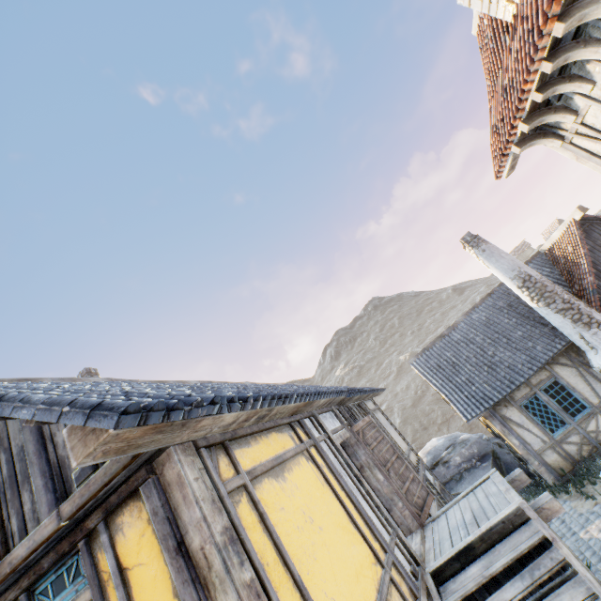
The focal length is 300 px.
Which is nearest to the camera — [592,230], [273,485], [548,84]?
[273,485]

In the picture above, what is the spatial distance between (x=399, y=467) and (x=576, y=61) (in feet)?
25.0

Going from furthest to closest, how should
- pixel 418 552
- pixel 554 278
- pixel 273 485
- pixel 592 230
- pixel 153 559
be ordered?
pixel 554 278
pixel 592 230
pixel 418 552
pixel 273 485
pixel 153 559

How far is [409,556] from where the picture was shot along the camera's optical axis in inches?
185

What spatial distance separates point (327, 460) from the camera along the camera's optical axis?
4785mm

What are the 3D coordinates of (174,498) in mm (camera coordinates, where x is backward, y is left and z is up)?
(-2457, 1033, -1616)

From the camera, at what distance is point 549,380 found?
10.6 meters

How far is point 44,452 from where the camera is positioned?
8.76 ft

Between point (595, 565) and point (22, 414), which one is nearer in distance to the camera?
point (22, 414)

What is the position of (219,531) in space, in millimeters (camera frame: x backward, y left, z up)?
(-2365, 639, -1815)

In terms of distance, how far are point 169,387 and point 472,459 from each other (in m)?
13.1

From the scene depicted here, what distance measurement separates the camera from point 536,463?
1023cm

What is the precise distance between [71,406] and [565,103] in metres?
6.88

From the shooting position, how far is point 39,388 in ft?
9.47

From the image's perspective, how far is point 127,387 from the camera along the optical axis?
13.0 feet

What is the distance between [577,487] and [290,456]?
10627mm

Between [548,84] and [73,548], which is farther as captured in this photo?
[548,84]

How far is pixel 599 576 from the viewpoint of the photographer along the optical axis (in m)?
6.37

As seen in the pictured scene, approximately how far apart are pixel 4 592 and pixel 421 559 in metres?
5.28

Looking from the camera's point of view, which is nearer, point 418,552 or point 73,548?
point 73,548

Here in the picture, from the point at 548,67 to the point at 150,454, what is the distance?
6.14 meters

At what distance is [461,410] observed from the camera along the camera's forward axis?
442 inches

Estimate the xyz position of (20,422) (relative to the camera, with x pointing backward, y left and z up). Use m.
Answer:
(-2.88, 2.68, -1.16)
